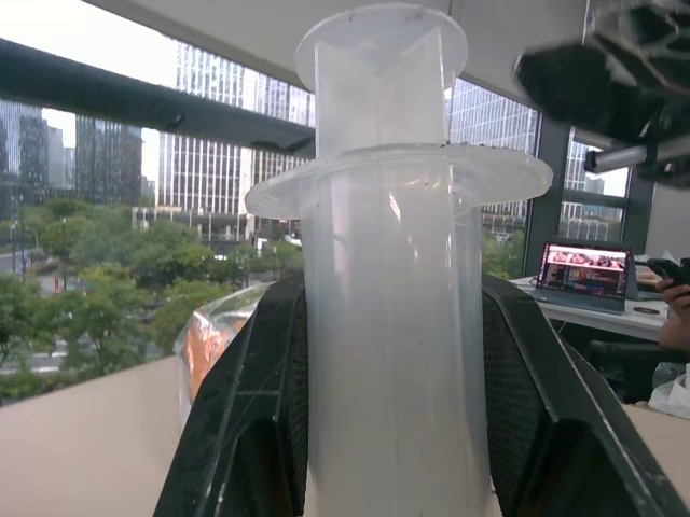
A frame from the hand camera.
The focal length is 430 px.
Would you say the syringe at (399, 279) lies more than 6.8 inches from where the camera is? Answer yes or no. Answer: no
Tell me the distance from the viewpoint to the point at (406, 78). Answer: Roughly 3.4 inches.
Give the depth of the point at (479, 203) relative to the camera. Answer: About 3.3 inches.
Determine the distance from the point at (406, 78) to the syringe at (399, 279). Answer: 1.7 inches or so.
